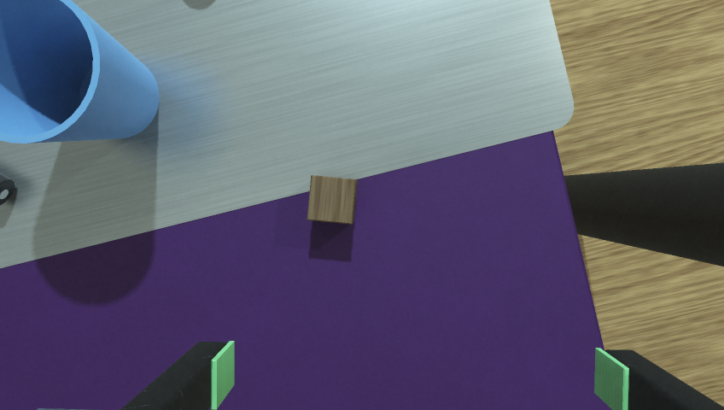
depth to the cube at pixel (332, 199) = 0.295 metres.
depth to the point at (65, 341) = 0.328 metres.
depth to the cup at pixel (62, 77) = 0.303 metres.
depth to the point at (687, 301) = 0.992 metres.
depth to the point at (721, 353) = 0.992 metres.
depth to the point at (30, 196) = 0.326 metres.
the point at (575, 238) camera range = 0.316 metres.
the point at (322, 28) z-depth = 0.317 metres.
